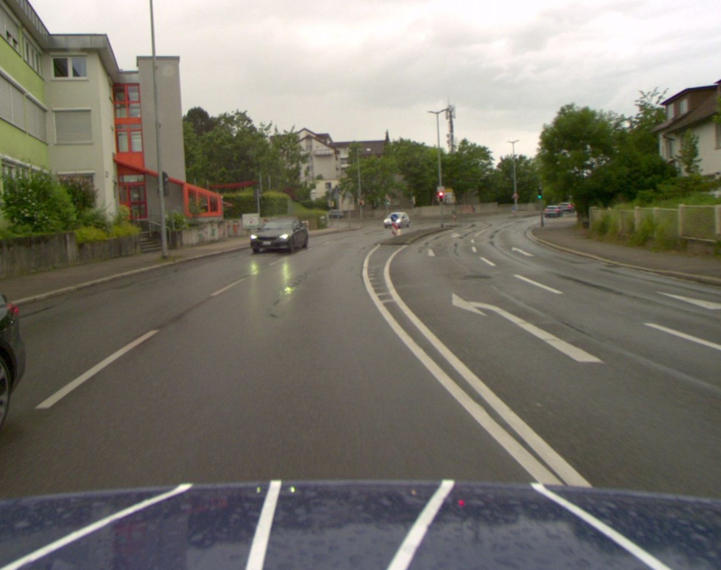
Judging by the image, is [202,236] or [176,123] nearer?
[202,236]

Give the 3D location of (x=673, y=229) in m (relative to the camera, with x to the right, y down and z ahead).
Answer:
(10.05, -1.96, 18.75)

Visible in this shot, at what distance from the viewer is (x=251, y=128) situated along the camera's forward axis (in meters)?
62.4

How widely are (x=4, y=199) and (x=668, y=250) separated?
21382 mm

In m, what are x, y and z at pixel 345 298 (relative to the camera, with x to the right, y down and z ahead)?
(-0.40, 0.26, 10.84)

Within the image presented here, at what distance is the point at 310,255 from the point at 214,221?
1162 cm

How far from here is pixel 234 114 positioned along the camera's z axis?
60807 mm

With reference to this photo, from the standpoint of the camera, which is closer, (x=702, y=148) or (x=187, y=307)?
(x=187, y=307)

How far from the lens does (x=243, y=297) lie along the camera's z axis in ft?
35.2

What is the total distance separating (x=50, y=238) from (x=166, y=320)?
906 cm

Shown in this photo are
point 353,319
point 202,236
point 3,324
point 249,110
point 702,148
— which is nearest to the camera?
point 3,324

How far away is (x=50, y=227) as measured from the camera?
1474 cm

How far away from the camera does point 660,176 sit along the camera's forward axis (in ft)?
114

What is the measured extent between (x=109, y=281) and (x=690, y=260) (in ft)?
53.5

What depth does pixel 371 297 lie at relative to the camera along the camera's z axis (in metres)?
10.9

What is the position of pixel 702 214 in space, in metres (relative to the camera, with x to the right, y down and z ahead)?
(10.78, -2.38, 18.45)

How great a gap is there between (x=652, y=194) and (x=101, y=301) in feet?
91.8

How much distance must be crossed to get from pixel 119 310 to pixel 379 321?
16.2ft

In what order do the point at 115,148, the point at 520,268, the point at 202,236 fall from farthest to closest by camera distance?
the point at 115,148 > the point at 202,236 > the point at 520,268

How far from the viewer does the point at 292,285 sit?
12780 mm

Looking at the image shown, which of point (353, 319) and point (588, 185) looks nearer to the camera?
point (353, 319)

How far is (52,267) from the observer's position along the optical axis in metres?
14.6

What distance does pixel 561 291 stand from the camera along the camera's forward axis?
1174 centimetres
